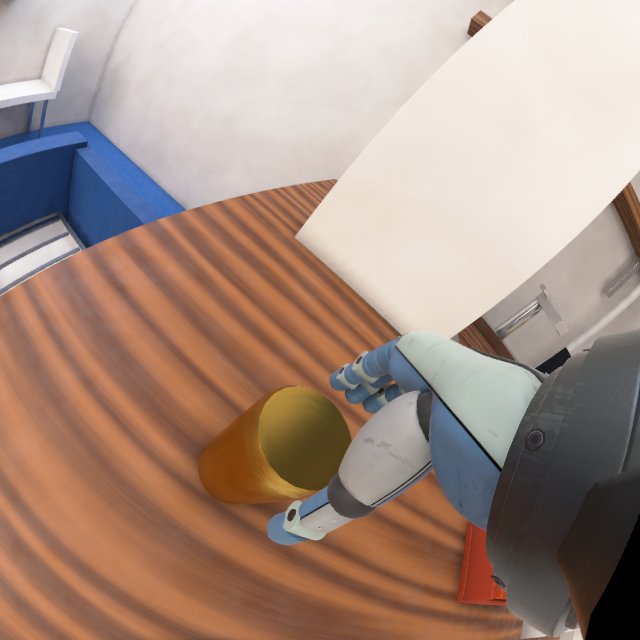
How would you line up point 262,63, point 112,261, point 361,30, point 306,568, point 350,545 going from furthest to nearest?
point 262,63 > point 361,30 > point 112,261 > point 350,545 > point 306,568

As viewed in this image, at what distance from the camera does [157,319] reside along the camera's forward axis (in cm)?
25.3

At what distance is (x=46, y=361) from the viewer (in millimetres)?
154

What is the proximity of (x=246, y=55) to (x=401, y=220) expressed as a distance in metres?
1.57

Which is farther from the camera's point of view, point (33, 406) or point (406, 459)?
point (33, 406)

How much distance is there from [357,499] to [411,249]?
446 millimetres

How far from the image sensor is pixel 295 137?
1.24 metres

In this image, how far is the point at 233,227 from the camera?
42.2cm

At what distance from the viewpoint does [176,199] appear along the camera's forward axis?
5.541ft

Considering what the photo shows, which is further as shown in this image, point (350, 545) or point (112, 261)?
point (112, 261)

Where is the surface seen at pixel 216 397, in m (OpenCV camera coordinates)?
(-0.100, 0.075, 0.248)

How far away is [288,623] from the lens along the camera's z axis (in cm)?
13.6

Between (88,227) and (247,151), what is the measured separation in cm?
95.8

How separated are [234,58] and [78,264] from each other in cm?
170.5

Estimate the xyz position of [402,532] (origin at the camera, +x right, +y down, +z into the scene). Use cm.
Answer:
(10.2, 26.3, 26.3)

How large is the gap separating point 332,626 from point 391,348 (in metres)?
0.28

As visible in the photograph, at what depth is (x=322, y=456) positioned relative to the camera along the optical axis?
13.6 centimetres

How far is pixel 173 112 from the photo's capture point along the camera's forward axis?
133.5cm

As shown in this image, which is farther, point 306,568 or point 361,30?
point 361,30

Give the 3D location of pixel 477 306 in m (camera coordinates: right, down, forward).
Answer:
(0.292, -0.025, 0.458)

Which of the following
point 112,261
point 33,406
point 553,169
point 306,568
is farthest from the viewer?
point 553,169

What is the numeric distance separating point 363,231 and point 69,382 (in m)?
0.47

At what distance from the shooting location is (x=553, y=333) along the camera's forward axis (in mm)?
1243
